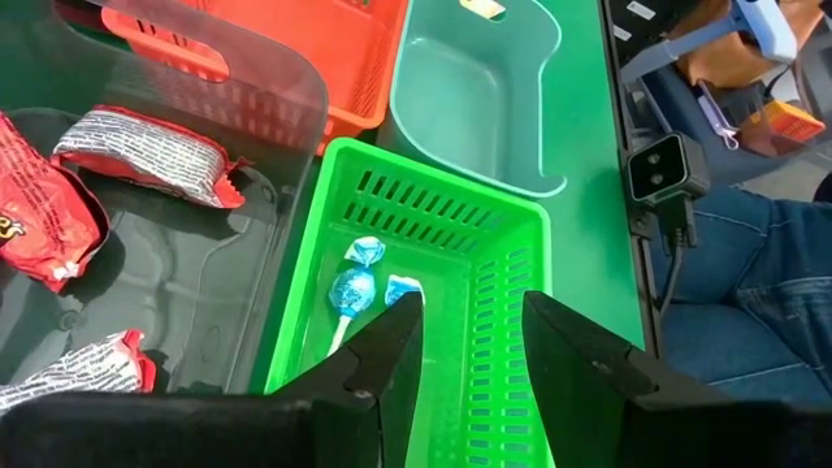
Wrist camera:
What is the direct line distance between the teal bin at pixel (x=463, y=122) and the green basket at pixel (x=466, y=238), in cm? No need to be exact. Around 10 centimeters.
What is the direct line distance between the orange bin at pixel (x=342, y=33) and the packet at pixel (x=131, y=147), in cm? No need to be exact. Around 16 centimeters.
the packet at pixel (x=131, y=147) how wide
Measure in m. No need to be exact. Roughly 0.03 meters.
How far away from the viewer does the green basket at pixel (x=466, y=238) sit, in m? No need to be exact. Roughly 0.23 meters.
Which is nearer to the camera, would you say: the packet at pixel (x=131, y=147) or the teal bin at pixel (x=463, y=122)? The packet is closest.
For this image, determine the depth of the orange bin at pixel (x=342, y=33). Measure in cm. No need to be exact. 27 centimeters from the camera.
